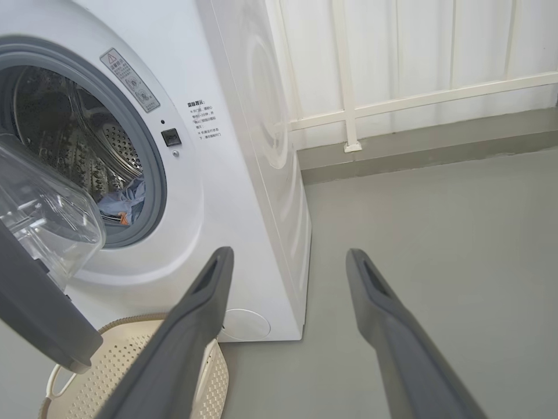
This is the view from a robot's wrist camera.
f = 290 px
Which has the lower depth value, the point at x=270, y=364 or the point at x=362, y=267?
the point at x=362, y=267

Which has the lower depth value, the point at x=386, y=99 or the point at x=447, y=304?
the point at x=447, y=304

Which has the lower depth value, the point at x=378, y=238 or the point at x=522, y=165?
the point at x=378, y=238

Could you estimate how far the point at x=476, y=154 is from the camera? In centimeters, please.
about 101.2 centimeters

What is the distance between the point at x=270, y=364 and the point at x=386, y=99, measured point to point? In centimeters, please.
about 100.0 centimeters

